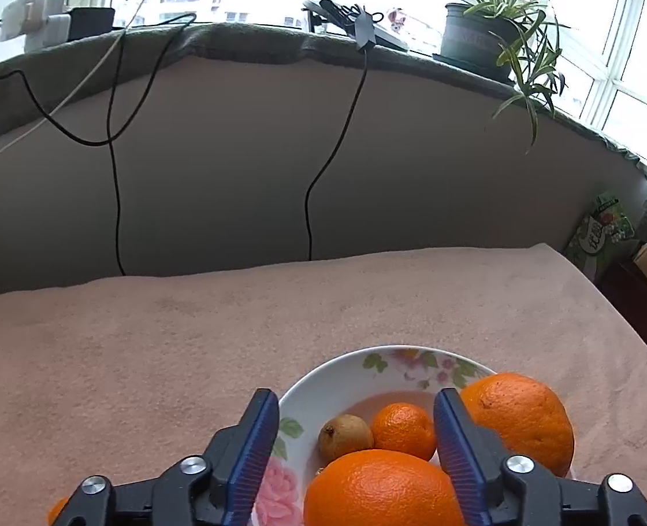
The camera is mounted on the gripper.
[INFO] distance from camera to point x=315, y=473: 0.155 metres
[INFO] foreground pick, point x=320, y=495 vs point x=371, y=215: point x=320, y=495
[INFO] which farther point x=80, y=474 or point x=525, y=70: point x=525, y=70
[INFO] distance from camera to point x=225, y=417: 0.185 metres
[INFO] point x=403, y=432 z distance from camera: 0.156 metres
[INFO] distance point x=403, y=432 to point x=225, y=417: 0.101 metres
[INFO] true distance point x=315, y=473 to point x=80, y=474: 0.134 metres
